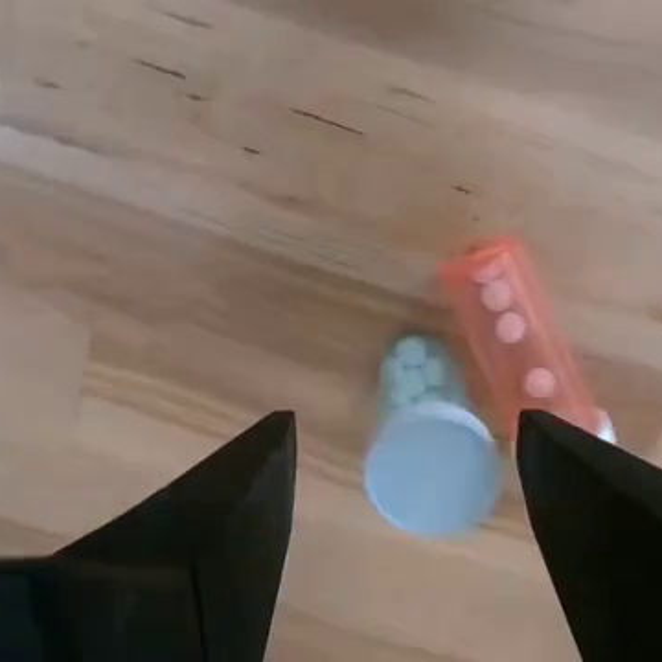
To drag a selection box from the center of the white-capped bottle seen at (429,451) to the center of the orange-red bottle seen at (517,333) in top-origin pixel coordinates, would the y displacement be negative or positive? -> Negative
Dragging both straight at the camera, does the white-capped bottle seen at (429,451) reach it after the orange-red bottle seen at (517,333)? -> No
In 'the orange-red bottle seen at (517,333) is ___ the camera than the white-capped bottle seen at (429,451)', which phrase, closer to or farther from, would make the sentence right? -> Farther from
